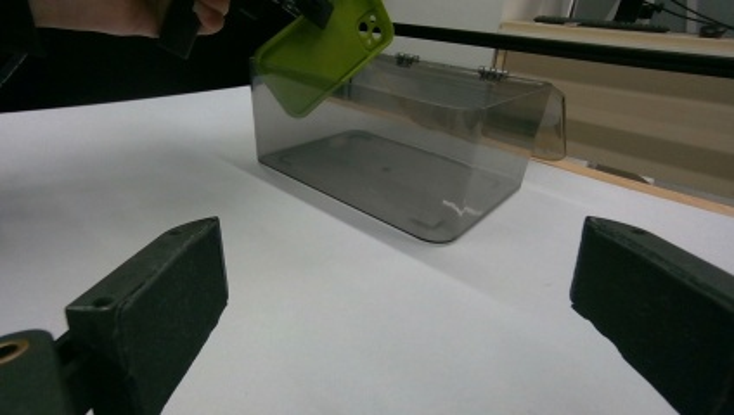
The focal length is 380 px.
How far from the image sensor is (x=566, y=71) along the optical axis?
1.294 meters

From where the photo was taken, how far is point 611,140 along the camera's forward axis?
1.292 meters

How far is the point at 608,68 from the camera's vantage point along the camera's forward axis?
1212 millimetres

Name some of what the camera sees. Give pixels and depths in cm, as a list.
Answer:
- case (324,52): 37.1 cm

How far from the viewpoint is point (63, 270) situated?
0.728 feet

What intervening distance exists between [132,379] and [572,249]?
28.8cm

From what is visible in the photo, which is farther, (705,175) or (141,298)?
(705,175)

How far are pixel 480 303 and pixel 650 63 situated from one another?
3.290 ft

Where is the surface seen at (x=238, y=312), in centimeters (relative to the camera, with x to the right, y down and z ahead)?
(-6.9, 5.7, 20.2)

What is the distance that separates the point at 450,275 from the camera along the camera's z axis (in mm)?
241

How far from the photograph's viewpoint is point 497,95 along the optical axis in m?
0.366

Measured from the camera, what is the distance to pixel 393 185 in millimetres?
270

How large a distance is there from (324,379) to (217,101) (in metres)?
0.517

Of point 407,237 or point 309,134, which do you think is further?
point 309,134

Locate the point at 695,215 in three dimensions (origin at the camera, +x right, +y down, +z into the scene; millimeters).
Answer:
(297, 8, 337)

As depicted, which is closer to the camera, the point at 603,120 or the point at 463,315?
the point at 463,315

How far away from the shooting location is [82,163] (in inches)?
13.89

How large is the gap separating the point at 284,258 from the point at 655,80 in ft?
4.480
